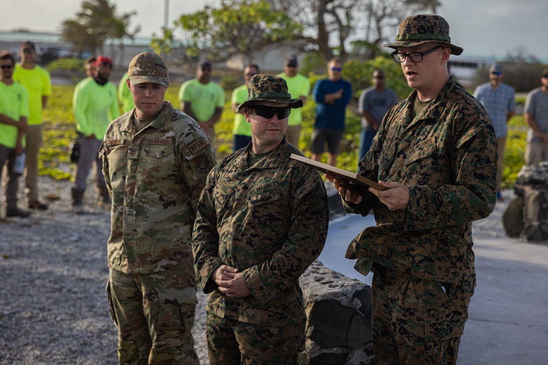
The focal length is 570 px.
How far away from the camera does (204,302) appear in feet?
16.9

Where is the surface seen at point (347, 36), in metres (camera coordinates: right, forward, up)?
(2.26, 17.78, 4.53)

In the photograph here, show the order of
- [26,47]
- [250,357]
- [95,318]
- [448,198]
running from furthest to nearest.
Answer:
1. [26,47]
2. [95,318]
3. [250,357]
4. [448,198]

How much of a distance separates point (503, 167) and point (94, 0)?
44.8 metres

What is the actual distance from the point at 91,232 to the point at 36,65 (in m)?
2.90

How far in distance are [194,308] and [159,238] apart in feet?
1.53

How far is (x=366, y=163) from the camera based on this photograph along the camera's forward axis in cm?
277

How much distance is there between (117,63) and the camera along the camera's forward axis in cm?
5397

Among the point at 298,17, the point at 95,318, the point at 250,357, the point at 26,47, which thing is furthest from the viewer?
the point at 298,17

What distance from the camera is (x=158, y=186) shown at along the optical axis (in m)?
3.29

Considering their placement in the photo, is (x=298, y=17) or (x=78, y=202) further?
(x=298, y=17)

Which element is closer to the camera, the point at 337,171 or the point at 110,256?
the point at 337,171

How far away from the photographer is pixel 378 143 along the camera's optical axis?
2744 millimetres

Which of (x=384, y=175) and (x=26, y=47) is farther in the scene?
(x=26, y=47)

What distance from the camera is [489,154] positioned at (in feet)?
7.50

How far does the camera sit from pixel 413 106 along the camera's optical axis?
263cm

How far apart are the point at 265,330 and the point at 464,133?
124 cm

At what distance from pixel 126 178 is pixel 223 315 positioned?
1.08 m

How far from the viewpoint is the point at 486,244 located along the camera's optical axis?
6527 millimetres

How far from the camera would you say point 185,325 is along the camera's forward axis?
328 cm

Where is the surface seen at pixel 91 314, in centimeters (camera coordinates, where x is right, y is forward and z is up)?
(-152, 478, -110)

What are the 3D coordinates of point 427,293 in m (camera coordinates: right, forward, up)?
(0.64, 2.39, -0.46)

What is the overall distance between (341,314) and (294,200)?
1086mm
